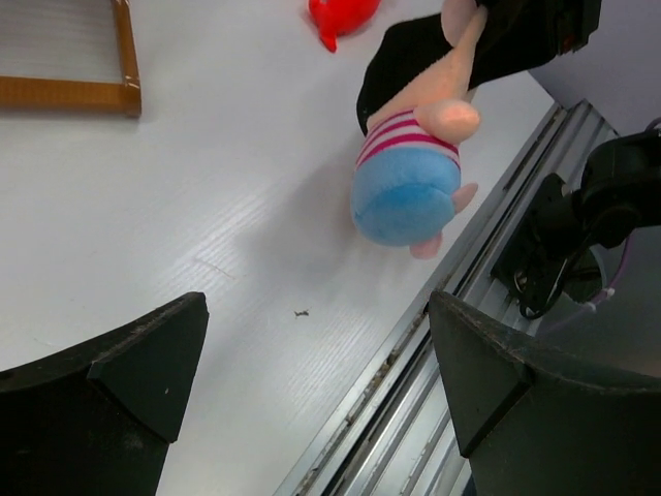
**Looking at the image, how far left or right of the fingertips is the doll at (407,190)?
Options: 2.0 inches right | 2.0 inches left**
2.0 inches right

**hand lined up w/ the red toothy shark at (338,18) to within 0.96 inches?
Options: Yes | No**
No

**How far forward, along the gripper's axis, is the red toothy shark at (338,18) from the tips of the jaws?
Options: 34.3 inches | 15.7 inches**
15.7 inches

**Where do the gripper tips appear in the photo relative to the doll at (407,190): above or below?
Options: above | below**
below

